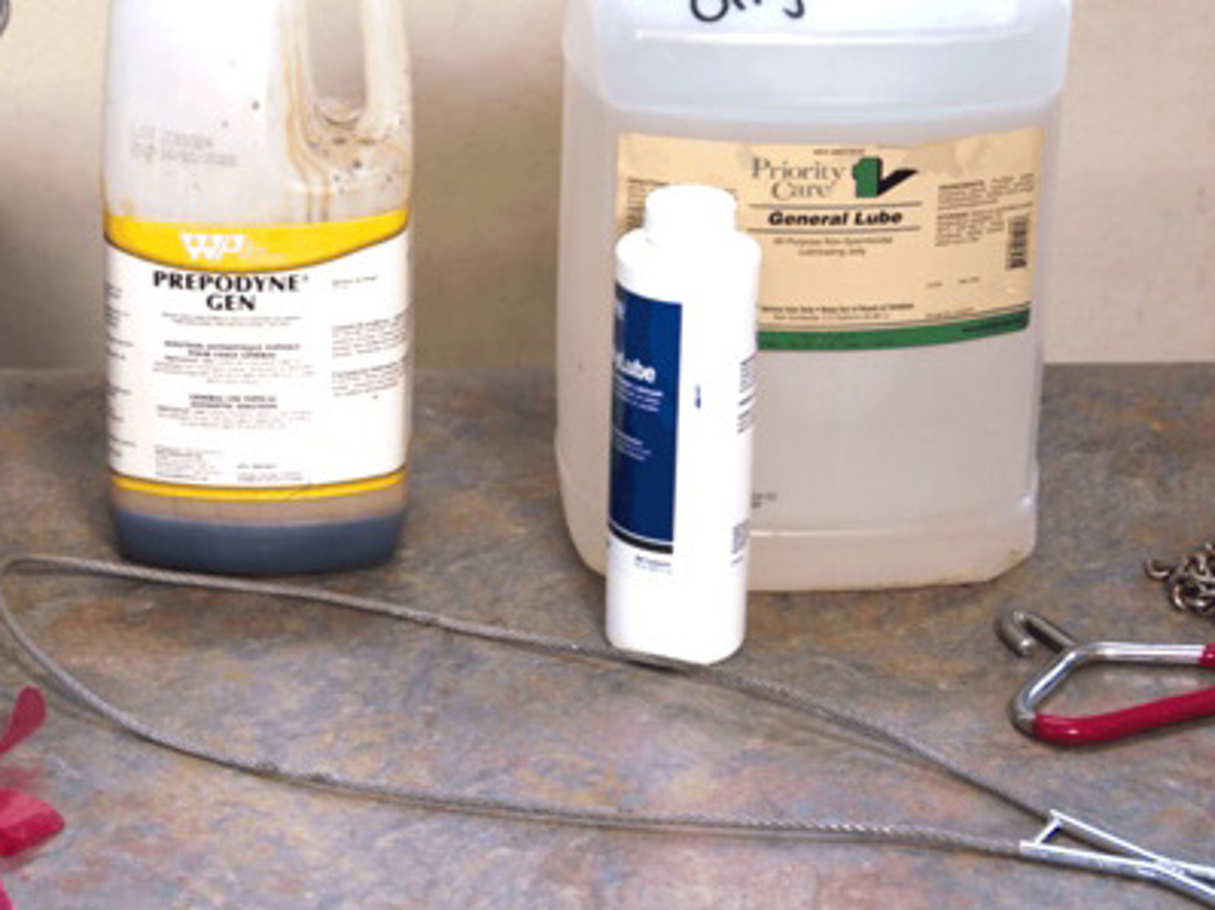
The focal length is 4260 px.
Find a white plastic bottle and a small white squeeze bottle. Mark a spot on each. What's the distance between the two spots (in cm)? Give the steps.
White plastic bottle: at (832, 162), depth ≈ 174.2 cm
Small white squeeze bottle: at (680, 430), depth ≈ 171.4 cm
Difference across the image ≈ 12.8 cm
Depth difference = 174.2 - 171.4 = 2.8 cm
Distance = sqrt(difference across the image^2 + depth difference^2) = sqrt(12.8^2 + 2.8^2) = 13.1 cm
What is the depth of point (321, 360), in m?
1.775
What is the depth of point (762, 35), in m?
1.751
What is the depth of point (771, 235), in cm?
175.4
